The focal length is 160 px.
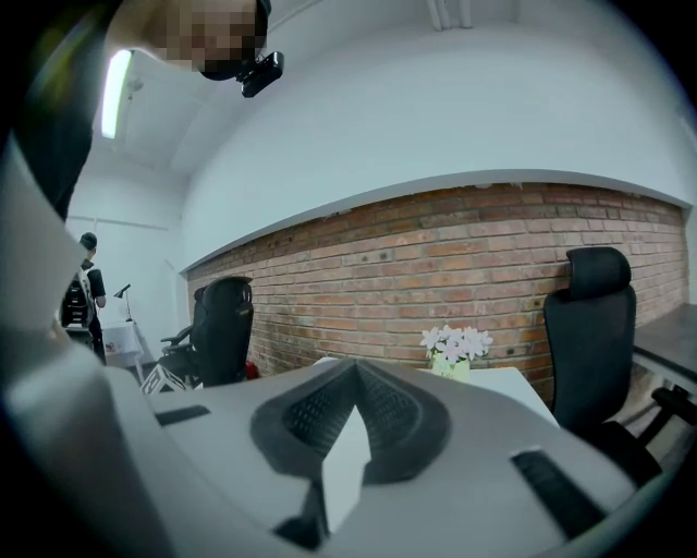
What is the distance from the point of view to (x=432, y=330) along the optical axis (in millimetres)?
460

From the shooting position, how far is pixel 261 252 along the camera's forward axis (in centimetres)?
103.4

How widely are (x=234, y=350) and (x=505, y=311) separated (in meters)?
1.189

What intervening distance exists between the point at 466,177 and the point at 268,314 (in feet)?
4.081

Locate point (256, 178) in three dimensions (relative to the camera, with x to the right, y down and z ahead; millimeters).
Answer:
(-617, -633, 863)

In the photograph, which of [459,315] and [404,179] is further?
[459,315]

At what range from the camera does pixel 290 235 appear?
3.004 ft

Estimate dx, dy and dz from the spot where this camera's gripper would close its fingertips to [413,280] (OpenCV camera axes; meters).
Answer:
(0.245, -0.042, 0.527)

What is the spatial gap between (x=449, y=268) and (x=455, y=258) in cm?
4.5

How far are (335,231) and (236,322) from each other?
65.1 cm

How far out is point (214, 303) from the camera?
1.824 ft

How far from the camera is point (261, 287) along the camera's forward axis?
40.51 inches

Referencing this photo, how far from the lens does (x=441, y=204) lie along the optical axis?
582mm

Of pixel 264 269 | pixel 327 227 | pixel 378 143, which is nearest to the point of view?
pixel 378 143

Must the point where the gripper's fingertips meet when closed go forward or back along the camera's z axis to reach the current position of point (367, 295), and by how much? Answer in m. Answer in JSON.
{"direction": "forward", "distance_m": 0.607}

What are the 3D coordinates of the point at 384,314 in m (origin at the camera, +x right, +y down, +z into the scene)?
(0.133, 0.155, 0.681)

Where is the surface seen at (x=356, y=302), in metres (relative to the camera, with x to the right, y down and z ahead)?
(0.014, 0.111, 0.736)

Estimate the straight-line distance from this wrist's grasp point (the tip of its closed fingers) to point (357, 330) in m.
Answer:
0.653

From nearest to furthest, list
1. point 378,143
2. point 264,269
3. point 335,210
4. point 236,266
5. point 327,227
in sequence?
1. point 378,143
2. point 335,210
3. point 327,227
4. point 264,269
5. point 236,266

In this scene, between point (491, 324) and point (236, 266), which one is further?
point (236, 266)

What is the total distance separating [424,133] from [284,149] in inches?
29.45

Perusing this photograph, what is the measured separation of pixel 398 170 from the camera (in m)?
0.517

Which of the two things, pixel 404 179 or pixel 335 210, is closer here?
pixel 404 179

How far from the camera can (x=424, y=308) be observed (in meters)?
0.615

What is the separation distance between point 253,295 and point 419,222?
1146 millimetres

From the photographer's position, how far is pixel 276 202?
2.530 feet

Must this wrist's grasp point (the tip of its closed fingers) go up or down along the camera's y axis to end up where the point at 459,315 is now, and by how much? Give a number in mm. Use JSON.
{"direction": "down", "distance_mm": 91}
